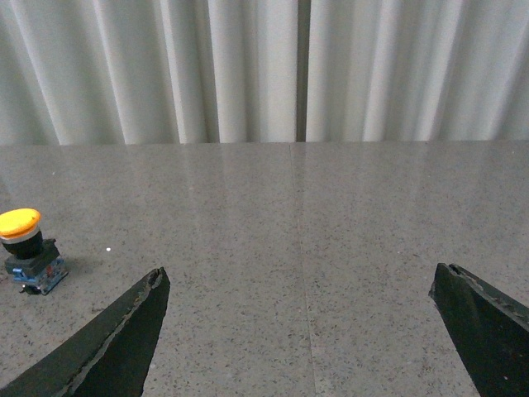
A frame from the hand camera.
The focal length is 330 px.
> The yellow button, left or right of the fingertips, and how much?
Left: 222 mm
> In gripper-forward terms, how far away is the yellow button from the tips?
158 mm
